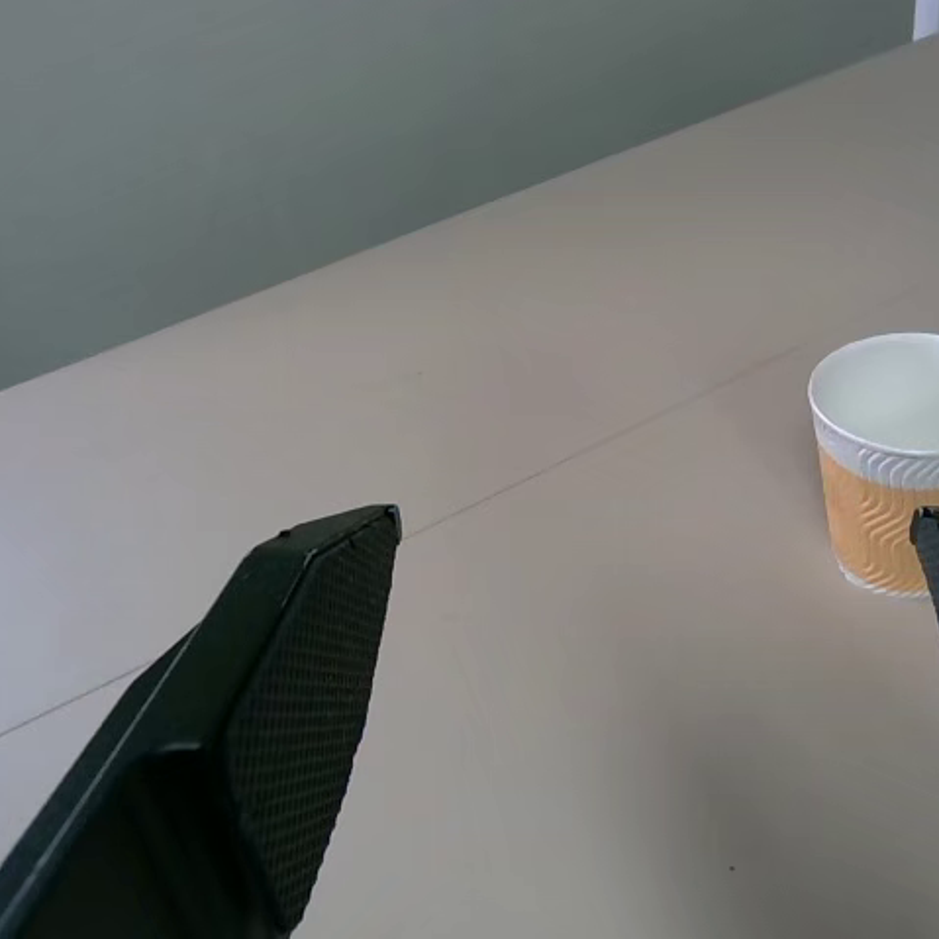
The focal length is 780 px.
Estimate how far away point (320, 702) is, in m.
0.07
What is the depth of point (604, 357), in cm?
46.3
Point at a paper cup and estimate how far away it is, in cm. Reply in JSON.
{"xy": [914, 410], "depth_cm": 28.8}
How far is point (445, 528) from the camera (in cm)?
37.8
